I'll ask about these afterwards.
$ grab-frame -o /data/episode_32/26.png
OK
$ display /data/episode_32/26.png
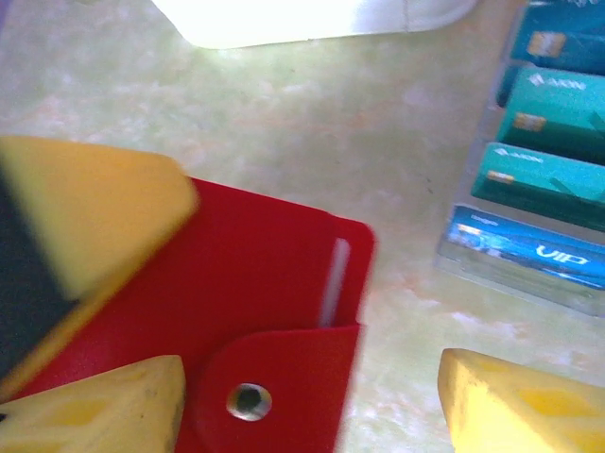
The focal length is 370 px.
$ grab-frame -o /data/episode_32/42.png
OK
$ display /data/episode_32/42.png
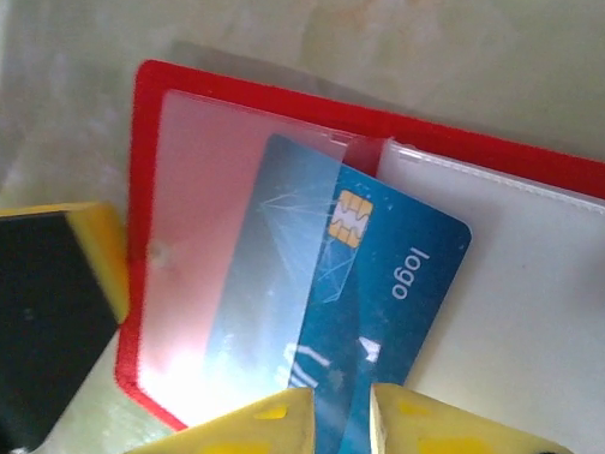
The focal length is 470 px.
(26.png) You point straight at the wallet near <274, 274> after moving 1.0 cm left and 1.9 cm up.
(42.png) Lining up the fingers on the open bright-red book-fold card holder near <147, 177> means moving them 6.0 cm left and 2.5 cm up.
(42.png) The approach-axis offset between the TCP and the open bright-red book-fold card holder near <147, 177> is 6.9 cm.
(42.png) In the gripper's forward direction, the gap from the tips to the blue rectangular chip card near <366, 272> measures 2.4 cm.
